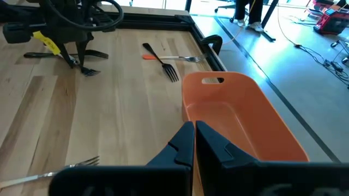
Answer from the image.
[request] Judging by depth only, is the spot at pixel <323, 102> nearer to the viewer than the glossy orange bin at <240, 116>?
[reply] no
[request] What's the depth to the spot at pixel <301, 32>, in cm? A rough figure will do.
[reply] 324
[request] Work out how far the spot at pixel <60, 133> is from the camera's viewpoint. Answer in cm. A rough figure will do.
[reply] 29
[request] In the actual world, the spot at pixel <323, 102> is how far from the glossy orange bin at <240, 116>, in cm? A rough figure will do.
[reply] 214
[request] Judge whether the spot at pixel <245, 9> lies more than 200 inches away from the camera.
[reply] no
